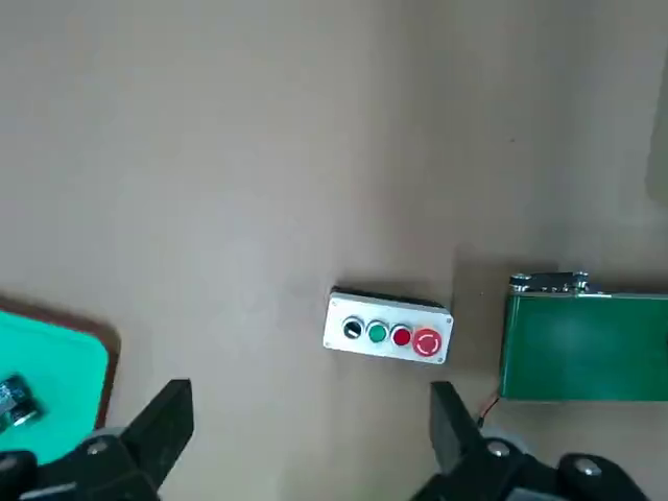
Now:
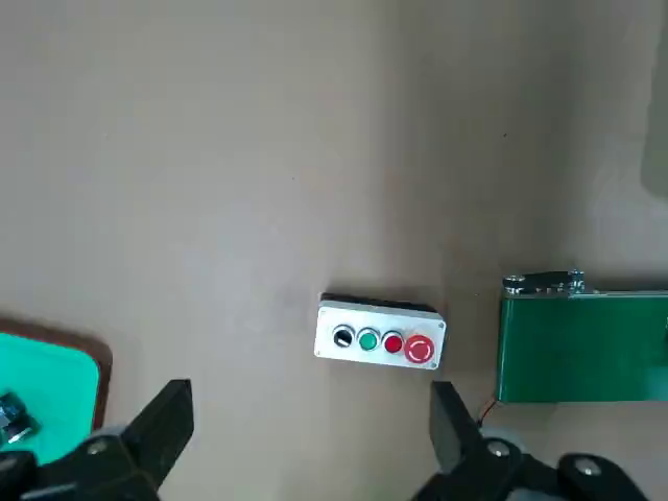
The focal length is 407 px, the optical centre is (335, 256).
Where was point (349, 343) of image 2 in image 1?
[358, 335]
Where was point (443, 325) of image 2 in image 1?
[450, 320]
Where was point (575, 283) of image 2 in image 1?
[579, 284]
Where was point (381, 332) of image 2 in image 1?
[390, 325]
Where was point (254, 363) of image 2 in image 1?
[261, 354]
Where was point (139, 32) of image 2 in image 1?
[162, 24]
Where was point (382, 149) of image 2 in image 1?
[396, 146]
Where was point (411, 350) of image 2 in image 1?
[419, 343]
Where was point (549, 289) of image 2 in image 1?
[554, 289]
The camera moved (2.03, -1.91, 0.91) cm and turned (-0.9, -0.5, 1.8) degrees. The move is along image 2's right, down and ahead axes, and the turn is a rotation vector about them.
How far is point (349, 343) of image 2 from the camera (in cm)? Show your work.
Same point in image 1: (358, 335)
Lens distortion: small
With the camera's turn undone = (358, 335) rotated by (0.9, 0.5, -1.8) degrees = (364, 328)
Shift in x = 364 − 349 = 15 px
Pixels from centre = 364 − 335 = 29 px
Depth = (focal length × move right − pixels from centre × move ahead) ÷ shift = (407 × 2.03 − 29 × 0.91) ÷ 15 = (826.21 − 26.39) ÷ 15 = 799.82 ÷ 15 = 53.3 cm
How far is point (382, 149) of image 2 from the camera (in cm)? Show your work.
Same point in image 1: (396, 146)
Lens distortion: small
With the camera's turn undone = (396, 146) rotated by (0.9, 0.5, -1.8) degrees = (396, 137)
Shift in x = 396 − 382 = 14 px
Pixels from centre = 396 − 335 = 61 px
Depth = (focal length × move right − pixels from centre × move ahead) ÷ shift = (407 × 2.03 − 61 × 0.91) ÷ 14 = (826.21 − 55.51) ÷ 14 = 770.7 ÷ 14 = 55.1 cm
